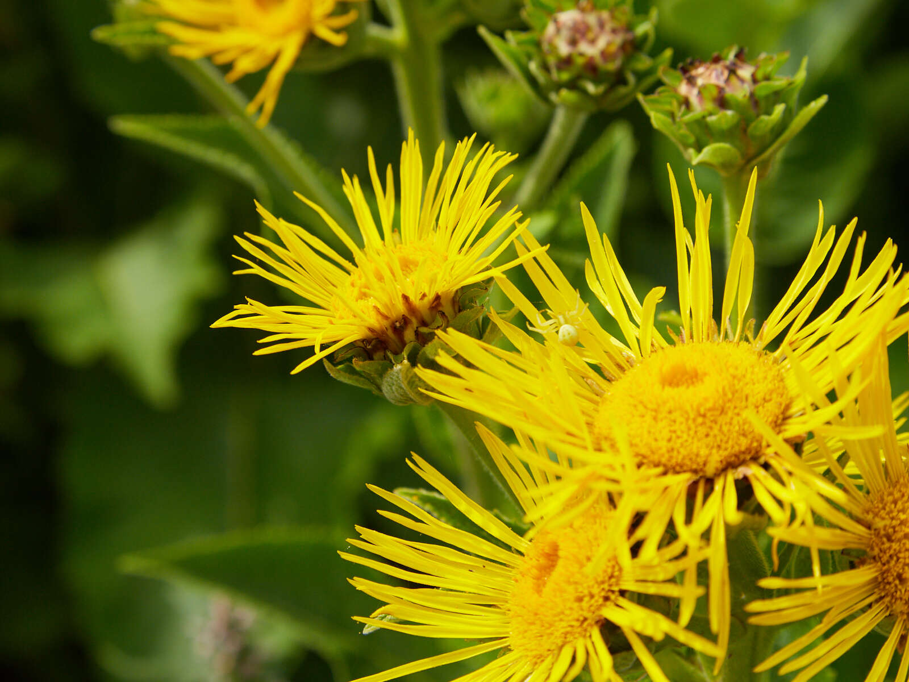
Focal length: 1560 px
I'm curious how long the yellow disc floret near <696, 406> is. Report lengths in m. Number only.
0.026

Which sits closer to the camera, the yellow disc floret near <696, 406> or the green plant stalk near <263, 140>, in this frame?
yellow disc floret

